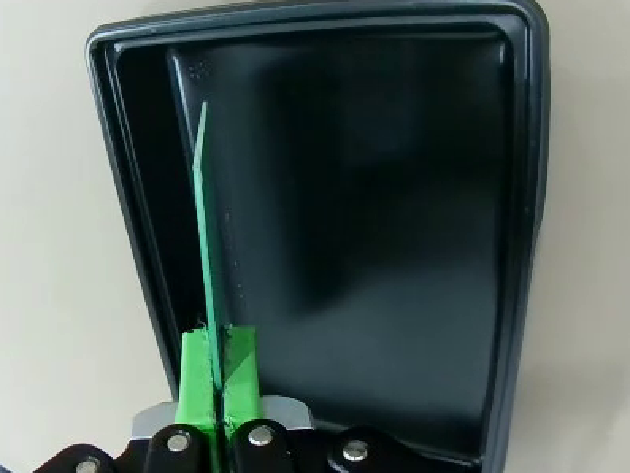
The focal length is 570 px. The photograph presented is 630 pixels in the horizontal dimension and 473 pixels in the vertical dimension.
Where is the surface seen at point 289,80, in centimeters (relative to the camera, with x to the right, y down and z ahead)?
(-0.8, -5.0, 17.9)

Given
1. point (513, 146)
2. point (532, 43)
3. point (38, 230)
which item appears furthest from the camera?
point (38, 230)

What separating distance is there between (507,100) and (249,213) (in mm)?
102

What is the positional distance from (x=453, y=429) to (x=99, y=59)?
18.8 cm

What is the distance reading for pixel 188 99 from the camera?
0.197 m

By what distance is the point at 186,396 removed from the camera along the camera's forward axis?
119 millimetres

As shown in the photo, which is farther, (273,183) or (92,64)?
(273,183)

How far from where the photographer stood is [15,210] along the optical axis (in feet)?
0.912

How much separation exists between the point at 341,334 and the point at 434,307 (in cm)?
4.0

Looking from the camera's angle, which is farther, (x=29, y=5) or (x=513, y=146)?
(x=29, y=5)

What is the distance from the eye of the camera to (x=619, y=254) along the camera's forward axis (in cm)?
16.1

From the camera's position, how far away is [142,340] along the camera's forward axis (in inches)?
10.93

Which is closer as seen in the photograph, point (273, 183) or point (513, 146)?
point (513, 146)

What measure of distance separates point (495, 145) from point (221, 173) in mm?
98

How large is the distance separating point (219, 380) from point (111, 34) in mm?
111

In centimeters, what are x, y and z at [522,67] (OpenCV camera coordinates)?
(4.9, -3.8, 12.3)

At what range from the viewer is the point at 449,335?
19.6 cm

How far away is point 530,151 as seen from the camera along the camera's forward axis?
0.131 m

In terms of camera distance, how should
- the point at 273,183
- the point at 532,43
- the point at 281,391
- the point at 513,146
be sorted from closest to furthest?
the point at 532,43 → the point at 513,146 → the point at 273,183 → the point at 281,391

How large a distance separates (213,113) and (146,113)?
24 mm

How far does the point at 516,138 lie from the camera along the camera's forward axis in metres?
0.136

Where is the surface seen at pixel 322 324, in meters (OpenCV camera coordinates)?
(0.003, 0.034, 0.219)

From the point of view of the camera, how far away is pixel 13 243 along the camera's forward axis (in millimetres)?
294
